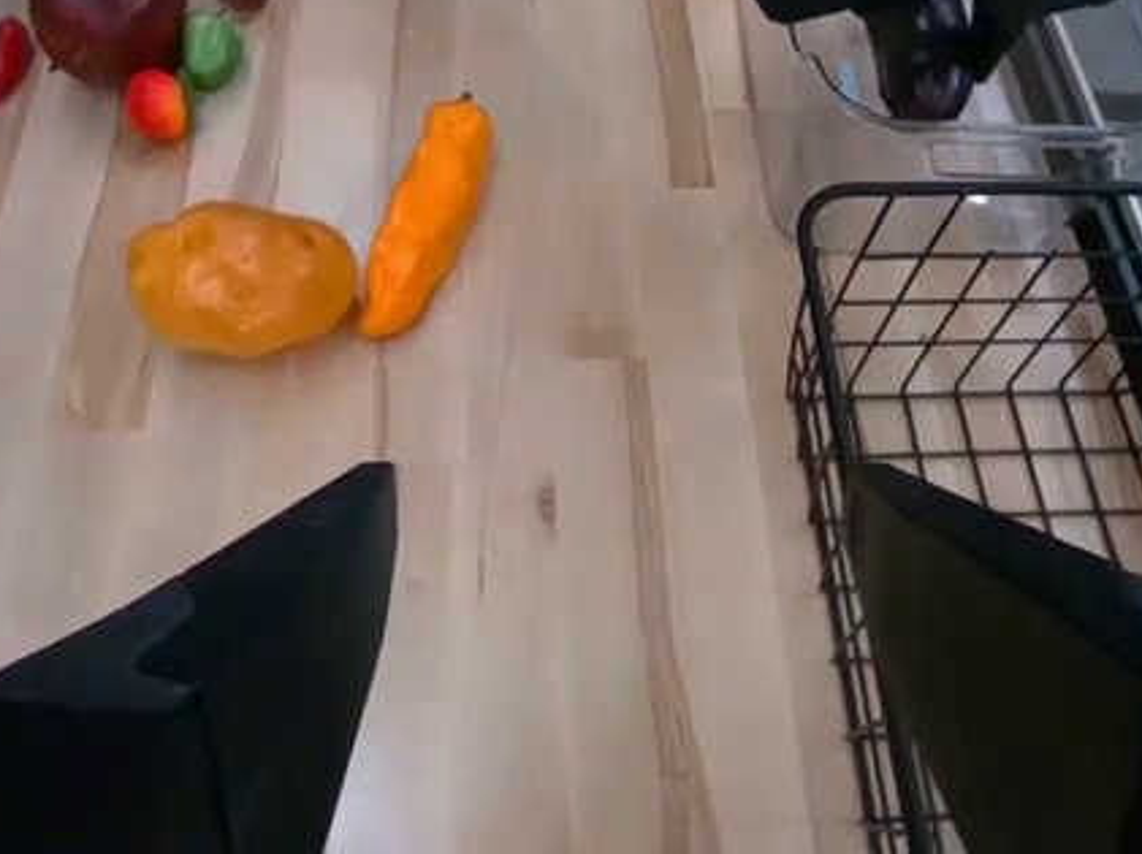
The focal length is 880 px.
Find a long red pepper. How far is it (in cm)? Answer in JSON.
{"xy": [12, 44], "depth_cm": 45.0}
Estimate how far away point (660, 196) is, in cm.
44.5
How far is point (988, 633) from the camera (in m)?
0.080
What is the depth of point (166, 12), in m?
0.433
